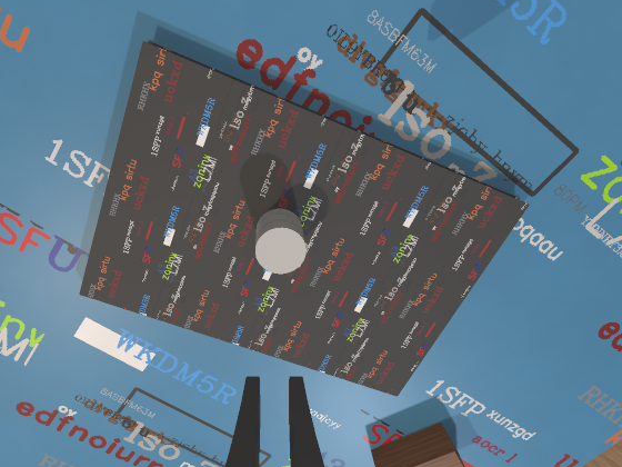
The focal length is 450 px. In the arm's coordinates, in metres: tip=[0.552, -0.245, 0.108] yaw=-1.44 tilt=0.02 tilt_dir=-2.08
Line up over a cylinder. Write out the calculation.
Cylinder: at (280, 241)
Spot straight below the gripper: (269, 208)
Gap right in the image ≈ 0.005 m
Gap up in the image ≈ -0.008 m
Image right, in the arm's axes = (cos(yaw), sin(yaw)) = (cos(-1.44), sin(-1.44)) = (0.130, -0.991)
Image up, in the arm's axes = (-sin(yaw), cos(yaw)) = (0.991, 0.130)
Move = gap right * image right + gap up * image up = 0.005 * (0.130, -0.991) + (-0.008) * (0.991, 0.130) = (-0.007, -0.006) m
Goal = tip + move = (0.552, -0.245) + (-0.007, -0.006) = (0.545, -0.251) m
Distance to move = sqrt((-0.007)^2 + (-0.006)^2) = 0.009 m
Lined up to begin with (within 0.02 m)? 0.009 < 0.02, so yes
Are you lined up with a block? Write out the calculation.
Block: at (419, 465)
Spot straight below the gripper: (269, 208)
Gap right in the image ≈ 0.104 m
Gap up in the image ≈ -0.186 m
Image right, in the arm's axes = (cos(yaw), sin(yaw)) = (cos(-1.44), sin(-1.44)) = (0.130, -0.991)
Image up, in the arm's axes = (-sin(yaw), cos(yaw)) = (0.991, 0.130)
Move = gap right * image right + gap up * image up = 0.104 * (0.130, -0.991) + (-0.186) * (0.991, 0.130) = (-0.171, -0.127) m
Goal = tip + move = (0.552, -0.245) + (-0.171, -0.127) = (0.381, -0.372) m
Distance to move = sqrt((-0.171)^2 + (-0.127)^2) = 0.213 m
Lined up (within 0.02 m)? 0.213 >= 0.02, so no
